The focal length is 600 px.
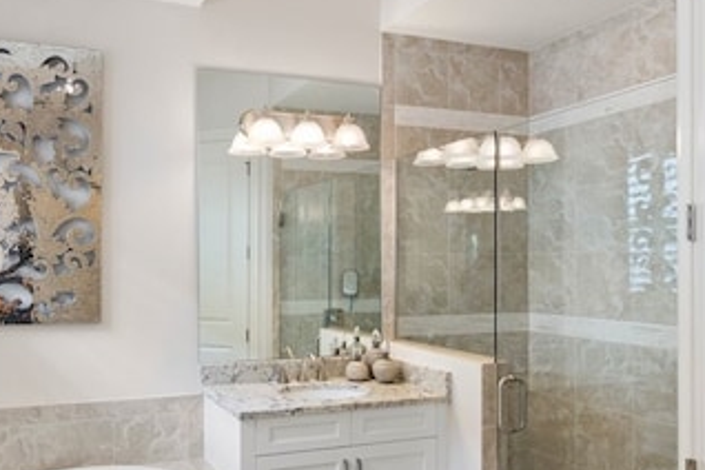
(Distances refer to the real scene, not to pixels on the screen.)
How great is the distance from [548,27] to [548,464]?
79.4 inches

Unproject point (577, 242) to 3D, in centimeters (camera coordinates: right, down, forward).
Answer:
(92, 4, 276)

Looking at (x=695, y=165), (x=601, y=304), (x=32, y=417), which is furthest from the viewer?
(x=601, y=304)

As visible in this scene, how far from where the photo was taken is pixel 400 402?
8.40 ft

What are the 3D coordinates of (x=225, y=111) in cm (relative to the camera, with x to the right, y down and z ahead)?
(-60, -56, 276)

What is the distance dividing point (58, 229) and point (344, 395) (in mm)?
1398

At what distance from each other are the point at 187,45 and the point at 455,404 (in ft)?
6.49

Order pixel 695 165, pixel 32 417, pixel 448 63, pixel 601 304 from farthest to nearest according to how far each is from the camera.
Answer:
pixel 448 63
pixel 601 304
pixel 32 417
pixel 695 165

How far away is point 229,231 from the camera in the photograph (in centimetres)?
272

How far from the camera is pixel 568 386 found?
275 cm

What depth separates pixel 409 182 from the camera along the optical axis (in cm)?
311

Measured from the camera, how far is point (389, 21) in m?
3.09

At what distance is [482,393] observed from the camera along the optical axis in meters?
2.55

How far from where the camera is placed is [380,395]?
261cm

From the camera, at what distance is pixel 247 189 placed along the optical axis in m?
2.77

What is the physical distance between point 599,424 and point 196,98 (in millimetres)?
2219

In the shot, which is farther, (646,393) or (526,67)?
(526,67)

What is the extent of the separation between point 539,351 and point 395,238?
84cm

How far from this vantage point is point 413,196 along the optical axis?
3.10m

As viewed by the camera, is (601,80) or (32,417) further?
(601,80)

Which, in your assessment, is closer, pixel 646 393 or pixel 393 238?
pixel 646 393

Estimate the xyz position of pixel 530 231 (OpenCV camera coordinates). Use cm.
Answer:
(76, -1, 285)

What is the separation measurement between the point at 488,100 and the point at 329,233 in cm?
115
